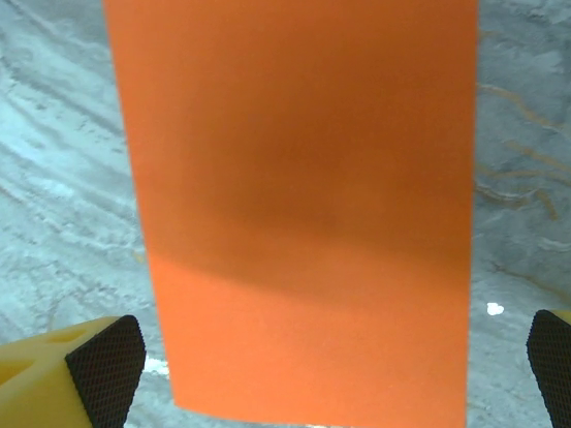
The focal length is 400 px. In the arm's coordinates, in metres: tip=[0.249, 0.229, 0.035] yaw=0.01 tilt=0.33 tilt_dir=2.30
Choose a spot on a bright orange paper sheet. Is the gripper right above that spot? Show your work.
Bright orange paper sheet: at (294, 66)
Spot straight below the gripper: (353, 289)
Offset right in the image ~ -0.014 m
Offset up in the image ~ 0.061 m
Image right, in the arm's axes = (cos(yaw), sin(yaw)) = (cos(0.01), sin(0.01)) = (1.000, 0.010)
Image up, in the arm's axes = (-sin(yaw), cos(yaw)) = (-0.010, 1.000)
Move = offset right * image right + offset up * image up = -0.014 * (1.000, 0.010) + 0.061 * (-0.010, 1.000) = (-0.015, 0.061) m
Goal = tip + move = (0.249, 0.229) + (-0.015, 0.061) = (0.234, 0.290) m
Length of the move = sqrt((-0.015)**2 + 0.061**2) = 0.063 m
Lined up (within 0.02 m)? 0.063 >= 0.02, so no
